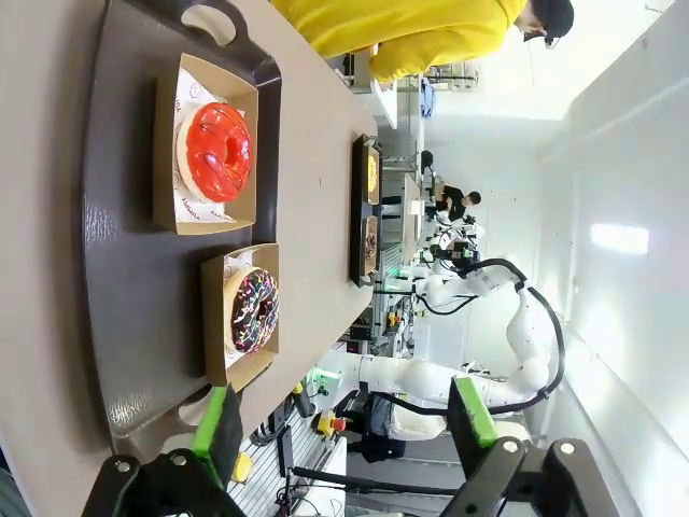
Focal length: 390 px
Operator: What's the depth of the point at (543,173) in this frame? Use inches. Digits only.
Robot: 183.6
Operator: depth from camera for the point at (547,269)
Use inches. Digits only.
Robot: 184.8
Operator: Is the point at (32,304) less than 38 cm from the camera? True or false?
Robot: true
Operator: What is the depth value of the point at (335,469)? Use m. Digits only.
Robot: 1.296
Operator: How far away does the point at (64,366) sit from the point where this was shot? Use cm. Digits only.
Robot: 21.1
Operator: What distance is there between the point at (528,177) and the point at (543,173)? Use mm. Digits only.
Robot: 220
